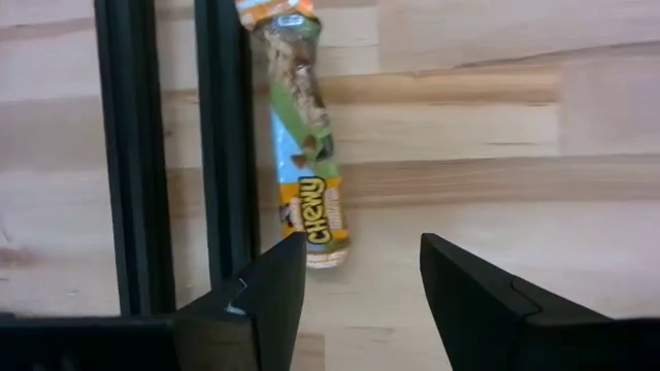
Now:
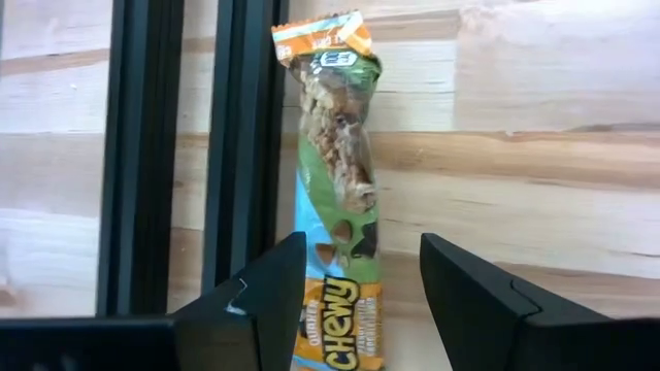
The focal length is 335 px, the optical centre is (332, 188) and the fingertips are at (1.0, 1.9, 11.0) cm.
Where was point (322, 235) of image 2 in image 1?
[294, 149]
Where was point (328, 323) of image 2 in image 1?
[306, 212]
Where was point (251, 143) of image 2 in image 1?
[232, 90]
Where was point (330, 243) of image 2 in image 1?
[301, 154]
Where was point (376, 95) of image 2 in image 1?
[319, 49]
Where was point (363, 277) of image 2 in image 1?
[326, 174]
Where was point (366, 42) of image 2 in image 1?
[309, 7]
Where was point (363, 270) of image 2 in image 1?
[326, 169]
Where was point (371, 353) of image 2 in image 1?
[339, 226]
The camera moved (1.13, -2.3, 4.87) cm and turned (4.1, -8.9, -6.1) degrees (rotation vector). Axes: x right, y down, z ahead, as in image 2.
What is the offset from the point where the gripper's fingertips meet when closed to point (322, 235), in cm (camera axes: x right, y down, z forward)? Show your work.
In image 1: (294, 149)
Lens distortion: small
Without the rotation = (294, 149) rotated by (-4.1, 8.9, 6.1) degrees = (349, 172)
Parallax in y = 172 − 235 = -63 px
Pixels from centre = 172 − 188 = -16 px
Depth = (focal length × move down − pixels from centre × move ahead) / parallax = (335 × (-2.3) − (-16) × 4.87) / (-63) = (-770.5 − (-77.92)) / (-63) = -692.58 / (-63) = 11.0 cm
Right of the camera = (x − centre x) × depth / focal length = (322 − 332) × 11.0 / 335 = -0.3 cm
Down from the camera = (y − centre y) × depth / focal length = (235 − 188) × 11.0 / 335 = 1.5 cm
From the fingertips = (right, down, depth) − fingertips = (-0.3, 1.5, 11.0) − (1.0, 1.9, 11.0) = (-1.3, -0.4, 0.0) cm
Between the fingers? yes
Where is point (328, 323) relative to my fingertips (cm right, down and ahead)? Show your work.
In image 1: (306, 212)
Lens distortion: small
Without the rotation = (306, 212) rotated by (-4.1, 8.9, 6.1) degrees = (354, 236)
Parallax in y = 236 − 323 = -87 px
Pixels from centre = 236 − 188 = 48 px
Depth = (focal length × move down − pixels from centre × move ahead) / parallax = (335 × (-2.3) − 48 × 4.87) / (-87) = (-770.5 − 233.76) / (-87) = -1004.26 / (-87) = 11.5 cm
Right of the camera = (x − centre x) × depth / focal length = (328 − 332) × 11.5 / 335 = -0.1 cm
Down from the camera = (y − centre y) × depth / focal length = (323 − 188) × 11.5 / 335 = 4.6 cm
From the fingertips = (right, down, depth) − fingertips = (-0.1, 4.6, 11.5) − (1.0, 1.9, 11.0) = (-1.1, 2.7, 0.5) cm
Between the fingers? no
